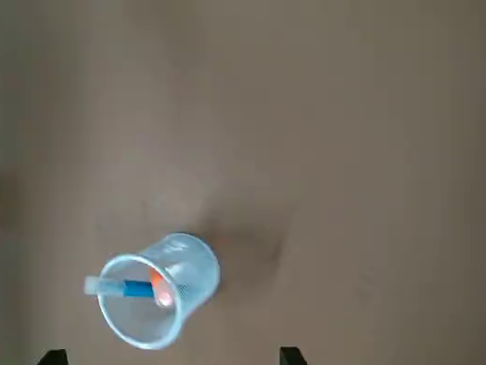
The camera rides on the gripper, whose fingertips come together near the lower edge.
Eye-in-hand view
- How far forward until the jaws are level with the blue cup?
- 18.2 centimetres
